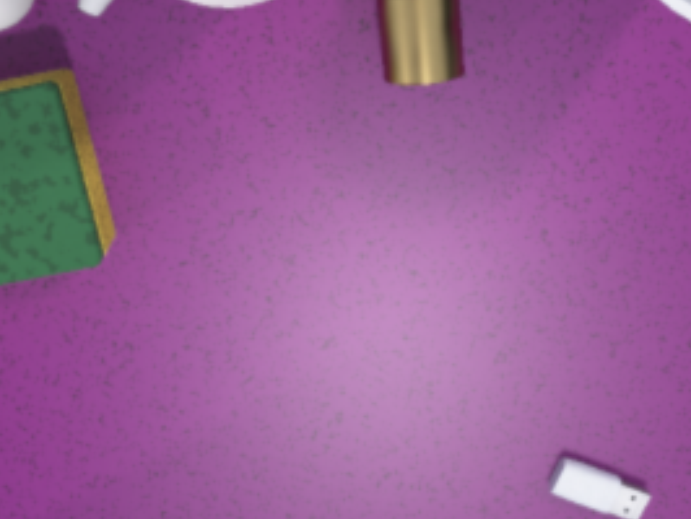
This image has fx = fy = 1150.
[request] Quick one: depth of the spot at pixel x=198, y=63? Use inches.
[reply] ~14.8 in
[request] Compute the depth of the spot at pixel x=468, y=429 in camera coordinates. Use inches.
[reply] ~16.7 in
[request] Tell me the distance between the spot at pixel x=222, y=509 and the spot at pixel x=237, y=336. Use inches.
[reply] ~2.7 in
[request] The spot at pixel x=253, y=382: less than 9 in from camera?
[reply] no
